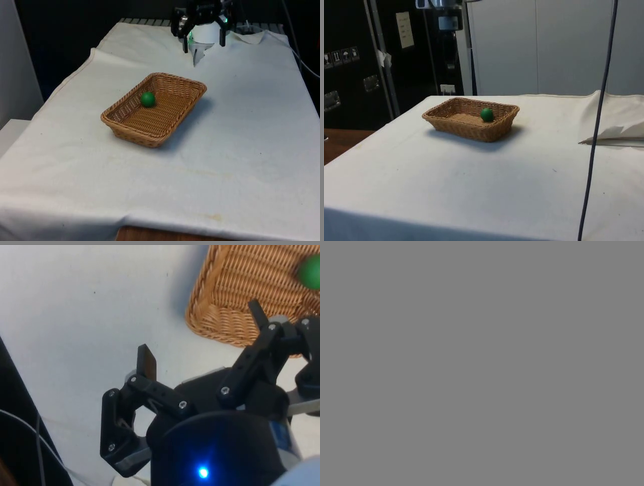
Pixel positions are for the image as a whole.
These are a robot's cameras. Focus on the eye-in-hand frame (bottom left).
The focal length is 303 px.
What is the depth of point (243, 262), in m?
0.409
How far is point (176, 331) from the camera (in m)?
0.500
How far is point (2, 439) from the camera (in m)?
0.821
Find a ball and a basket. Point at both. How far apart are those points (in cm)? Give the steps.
Ball: at (311, 269), depth ≈ 38.1 cm
Basket: at (240, 295), depth ≈ 43.9 cm
Difference across the image ≈ 7.5 cm
Depth difference = 43.9 - 38.1 = 5.8 cm
Distance = √(difference across the image² + depth difference²) = √(7.5² + 5.8²) = 9.5 cm
